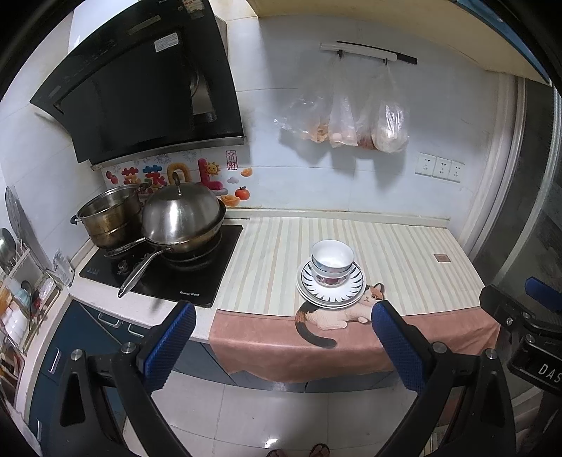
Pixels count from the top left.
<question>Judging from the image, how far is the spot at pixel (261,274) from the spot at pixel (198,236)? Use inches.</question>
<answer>9.1 inches.</answer>
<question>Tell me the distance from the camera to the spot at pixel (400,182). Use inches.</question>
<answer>30.5 inches.</answer>
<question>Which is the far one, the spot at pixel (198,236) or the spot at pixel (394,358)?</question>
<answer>The spot at pixel (198,236).</answer>
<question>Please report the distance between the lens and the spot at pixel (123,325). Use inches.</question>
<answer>22.7 inches.</answer>
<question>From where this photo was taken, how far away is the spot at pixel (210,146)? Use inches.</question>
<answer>26.9 inches.</answer>
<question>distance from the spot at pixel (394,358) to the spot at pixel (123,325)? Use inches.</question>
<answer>33.3 inches.</answer>
